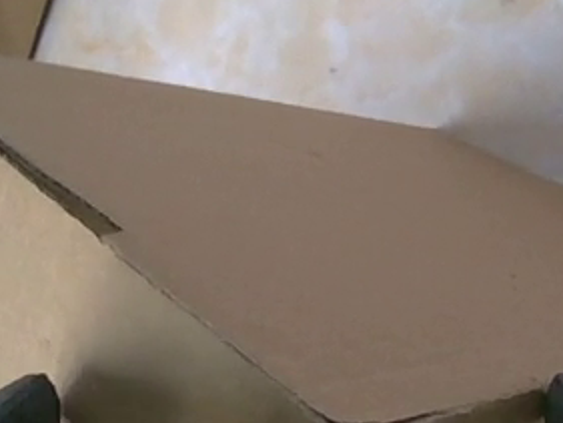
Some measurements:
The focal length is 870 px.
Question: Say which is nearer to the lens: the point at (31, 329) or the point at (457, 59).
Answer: Of the point at (31, 329) and the point at (457, 59), nearest the camera position is the point at (31, 329).

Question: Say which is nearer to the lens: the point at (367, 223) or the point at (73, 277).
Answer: Of the point at (367, 223) and the point at (73, 277), nearest the camera position is the point at (73, 277).

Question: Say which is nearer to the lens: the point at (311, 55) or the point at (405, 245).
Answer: Of the point at (311, 55) and the point at (405, 245), nearest the camera position is the point at (405, 245).

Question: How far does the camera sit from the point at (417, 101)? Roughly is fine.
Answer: The distance between the camera and the point at (417, 101) comes out to 16 inches.

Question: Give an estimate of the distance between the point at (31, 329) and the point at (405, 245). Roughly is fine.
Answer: Measured point to point, the point at (31, 329) and the point at (405, 245) are 3 inches apart.

